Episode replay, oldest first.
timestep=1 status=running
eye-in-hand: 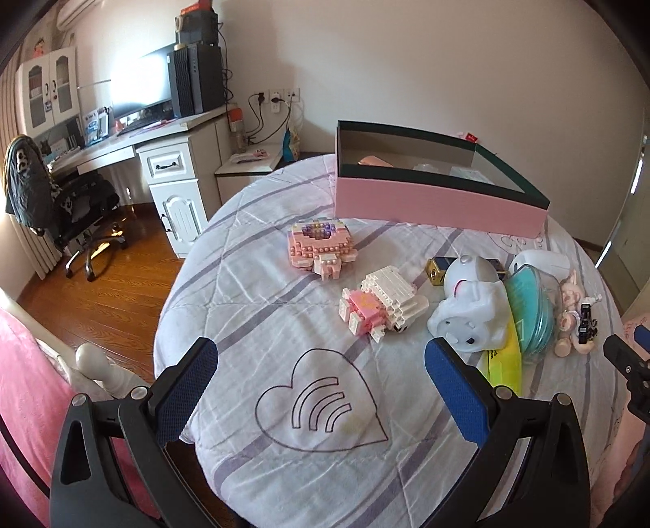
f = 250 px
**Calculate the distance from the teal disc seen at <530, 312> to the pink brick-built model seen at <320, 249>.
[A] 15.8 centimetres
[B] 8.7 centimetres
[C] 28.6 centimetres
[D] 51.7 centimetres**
A

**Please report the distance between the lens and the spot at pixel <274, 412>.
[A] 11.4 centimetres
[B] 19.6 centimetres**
A

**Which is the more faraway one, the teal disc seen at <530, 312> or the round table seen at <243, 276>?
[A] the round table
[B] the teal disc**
A

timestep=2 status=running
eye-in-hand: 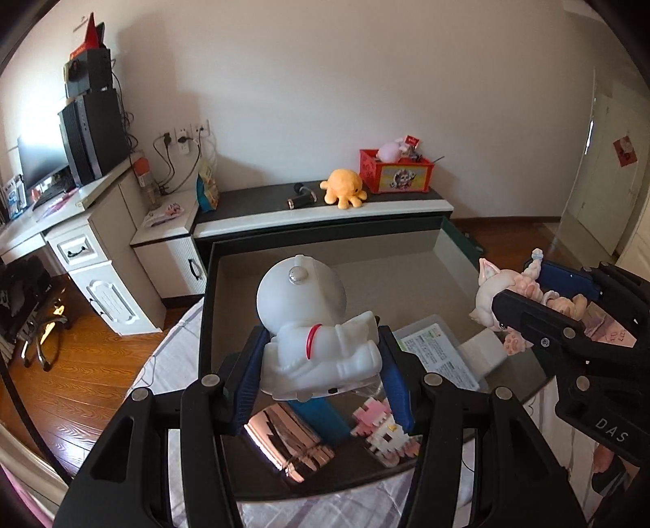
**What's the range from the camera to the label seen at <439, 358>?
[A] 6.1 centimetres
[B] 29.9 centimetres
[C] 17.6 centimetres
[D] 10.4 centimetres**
C

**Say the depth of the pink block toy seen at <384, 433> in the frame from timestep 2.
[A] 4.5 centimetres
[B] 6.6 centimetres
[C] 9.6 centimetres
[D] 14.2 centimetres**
D

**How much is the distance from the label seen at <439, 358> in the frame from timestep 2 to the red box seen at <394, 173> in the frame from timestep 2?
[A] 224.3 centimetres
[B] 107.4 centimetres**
B

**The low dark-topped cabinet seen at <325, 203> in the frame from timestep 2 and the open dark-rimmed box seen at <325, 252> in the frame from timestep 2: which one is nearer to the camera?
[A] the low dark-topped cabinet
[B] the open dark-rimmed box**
B

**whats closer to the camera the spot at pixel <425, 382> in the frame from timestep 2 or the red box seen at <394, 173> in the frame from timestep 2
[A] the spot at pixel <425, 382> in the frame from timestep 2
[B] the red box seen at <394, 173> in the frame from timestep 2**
A

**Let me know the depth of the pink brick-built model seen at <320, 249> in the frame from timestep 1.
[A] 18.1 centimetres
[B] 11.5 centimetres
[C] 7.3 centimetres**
A

